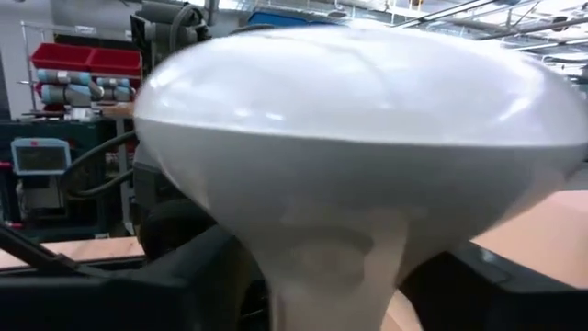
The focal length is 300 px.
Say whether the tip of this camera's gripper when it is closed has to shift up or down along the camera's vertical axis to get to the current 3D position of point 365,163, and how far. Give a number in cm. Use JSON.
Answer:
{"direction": "up", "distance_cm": 1.9}

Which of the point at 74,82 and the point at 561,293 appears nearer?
the point at 561,293

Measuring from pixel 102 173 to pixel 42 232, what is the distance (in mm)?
482

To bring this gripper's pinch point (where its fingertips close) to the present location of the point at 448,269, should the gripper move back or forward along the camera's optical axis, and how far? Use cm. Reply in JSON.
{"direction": "back", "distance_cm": 3.8}

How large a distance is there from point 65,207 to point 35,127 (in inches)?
21.43

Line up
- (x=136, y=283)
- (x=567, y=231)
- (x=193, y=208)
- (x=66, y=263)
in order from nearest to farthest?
1. (x=136, y=283)
2. (x=193, y=208)
3. (x=66, y=263)
4. (x=567, y=231)

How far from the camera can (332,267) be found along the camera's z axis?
0.071m

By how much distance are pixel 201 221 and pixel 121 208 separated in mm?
2346

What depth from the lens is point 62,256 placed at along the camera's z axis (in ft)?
1.390

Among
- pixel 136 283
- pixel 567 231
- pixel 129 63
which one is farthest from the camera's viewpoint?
pixel 129 63

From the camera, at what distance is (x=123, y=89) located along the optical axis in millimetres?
2744

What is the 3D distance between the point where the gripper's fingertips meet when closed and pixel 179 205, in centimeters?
11.4

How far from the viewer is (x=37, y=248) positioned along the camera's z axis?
0.409m

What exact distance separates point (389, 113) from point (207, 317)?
5.5 centimetres

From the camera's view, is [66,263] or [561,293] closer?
[561,293]

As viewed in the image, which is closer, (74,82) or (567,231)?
(567,231)

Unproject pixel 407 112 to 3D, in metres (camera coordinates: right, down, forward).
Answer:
(0.020, -0.010, 0.054)

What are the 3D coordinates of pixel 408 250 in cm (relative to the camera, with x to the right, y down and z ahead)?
(2.5, 1.9, 6.7)

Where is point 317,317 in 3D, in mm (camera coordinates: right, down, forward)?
(6, 43, 83)

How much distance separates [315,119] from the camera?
0.054 metres

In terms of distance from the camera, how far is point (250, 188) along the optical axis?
0.058 meters

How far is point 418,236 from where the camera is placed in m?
0.063

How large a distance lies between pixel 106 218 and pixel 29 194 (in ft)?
1.676

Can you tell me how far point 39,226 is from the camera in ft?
6.146

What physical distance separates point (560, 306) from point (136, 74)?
153.50 inches

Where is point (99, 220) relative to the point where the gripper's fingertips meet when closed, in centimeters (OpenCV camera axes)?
(-132.9, 34.4, 185.9)

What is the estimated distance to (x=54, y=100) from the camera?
1.972 metres
